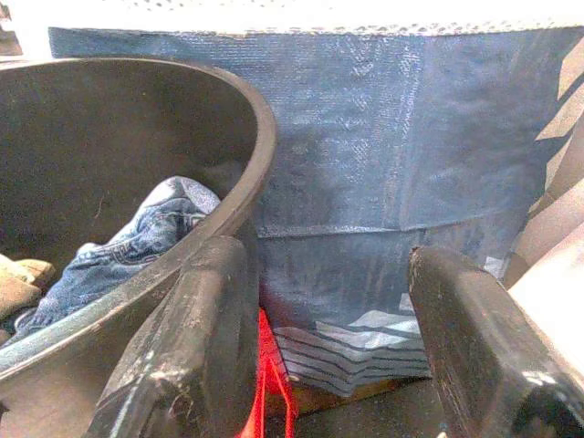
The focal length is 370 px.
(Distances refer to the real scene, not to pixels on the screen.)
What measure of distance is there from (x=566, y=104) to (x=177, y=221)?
417 mm

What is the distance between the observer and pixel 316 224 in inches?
16.82

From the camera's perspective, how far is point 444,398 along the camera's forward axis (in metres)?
0.080

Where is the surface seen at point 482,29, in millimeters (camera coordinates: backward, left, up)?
(-317, -164, 165)

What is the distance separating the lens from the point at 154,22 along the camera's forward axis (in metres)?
0.279

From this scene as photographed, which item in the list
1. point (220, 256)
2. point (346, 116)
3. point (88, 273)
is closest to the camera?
point (220, 256)

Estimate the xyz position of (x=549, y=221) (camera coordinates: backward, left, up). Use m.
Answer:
(-0.531, -0.372, -0.003)

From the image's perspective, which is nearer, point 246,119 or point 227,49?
point 246,119

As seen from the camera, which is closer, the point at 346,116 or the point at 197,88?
the point at 197,88

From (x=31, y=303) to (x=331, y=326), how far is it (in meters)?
0.389

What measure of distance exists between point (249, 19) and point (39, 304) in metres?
0.271

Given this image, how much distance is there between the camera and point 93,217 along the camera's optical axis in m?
0.374

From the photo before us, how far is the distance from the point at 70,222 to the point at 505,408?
0.405 meters

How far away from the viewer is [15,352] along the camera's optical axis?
9.5 cm

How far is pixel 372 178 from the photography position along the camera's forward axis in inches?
15.63

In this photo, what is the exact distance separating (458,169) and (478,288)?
0.378m

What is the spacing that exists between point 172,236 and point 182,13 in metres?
0.172

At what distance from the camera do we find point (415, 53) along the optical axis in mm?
321

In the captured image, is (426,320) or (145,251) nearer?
(426,320)

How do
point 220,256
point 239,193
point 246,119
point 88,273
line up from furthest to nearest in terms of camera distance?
point 88,273, point 246,119, point 239,193, point 220,256

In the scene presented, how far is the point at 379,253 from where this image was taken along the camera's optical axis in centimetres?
47.4

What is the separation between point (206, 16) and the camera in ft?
0.914

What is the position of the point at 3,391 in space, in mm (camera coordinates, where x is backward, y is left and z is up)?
(-94, 74, -44)
